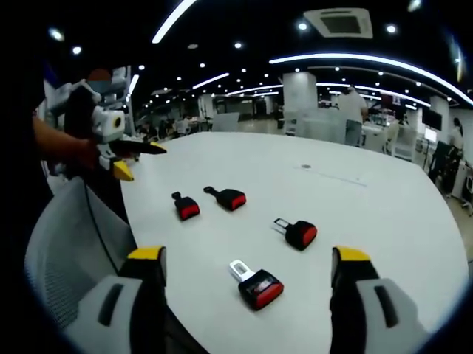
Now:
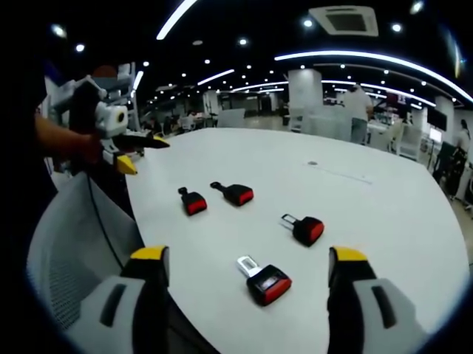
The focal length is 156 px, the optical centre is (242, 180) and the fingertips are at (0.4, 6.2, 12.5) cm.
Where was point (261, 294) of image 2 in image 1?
[253, 299]
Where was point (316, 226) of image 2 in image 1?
[309, 229]
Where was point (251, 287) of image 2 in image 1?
[243, 291]
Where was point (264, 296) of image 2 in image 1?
[256, 300]
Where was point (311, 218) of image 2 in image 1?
[304, 222]
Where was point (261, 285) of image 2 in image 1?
[253, 290]
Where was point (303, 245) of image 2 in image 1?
[295, 250]
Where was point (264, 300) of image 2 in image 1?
[256, 305]
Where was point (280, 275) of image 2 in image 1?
[272, 280]
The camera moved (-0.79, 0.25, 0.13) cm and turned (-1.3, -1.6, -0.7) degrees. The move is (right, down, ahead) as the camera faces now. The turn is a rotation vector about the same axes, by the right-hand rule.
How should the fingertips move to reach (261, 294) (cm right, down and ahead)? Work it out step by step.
Same point in image 1: (253, 299)
Lens distortion: too large to triangulate
Depth by eye ≈ 15.8 cm
Right of the camera ≈ 2.4 cm
Down from the camera ≈ 14.5 cm
Offset = (right, down, depth) - fingertips = (2.4, 14.5, 15.8) - (0.4, 6.2, 12.5) = (2.0, 8.3, 3.3) cm
Would closing now pinch that exact spot? no
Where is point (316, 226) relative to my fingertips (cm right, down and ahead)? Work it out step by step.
Same point in image 1: (309, 229)
Lens distortion: too large to triangulate
Depth by eye ≈ 24.8 cm
Right of the camera ≈ 13.3 cm
Down from the camera ≈ 8.2 cm
Offset = (right, down, depth) - fingertips = (13.3, 8.2, 24.8) - (0.4, 6.2, 12.5) = (12.9, 2.0, 12.3) cm
Would closing now pinch that exact spot? no
